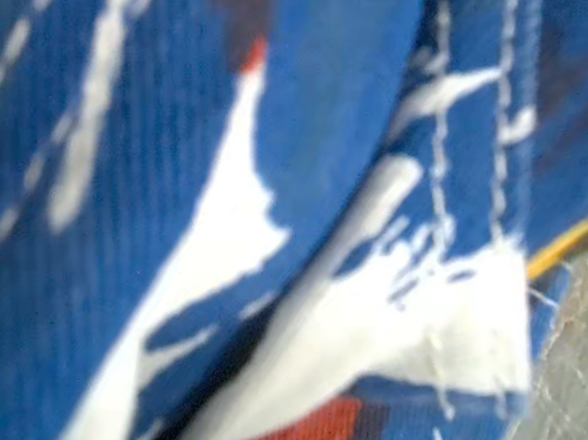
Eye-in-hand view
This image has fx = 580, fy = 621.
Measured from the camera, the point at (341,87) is 68 millimetres away.
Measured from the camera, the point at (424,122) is 74 millimetres away.
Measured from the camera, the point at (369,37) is 69 millimetres away.
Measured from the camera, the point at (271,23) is 61 millimetres away.
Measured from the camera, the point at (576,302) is 189 millimetres away.
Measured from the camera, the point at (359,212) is 75 millimetres away.
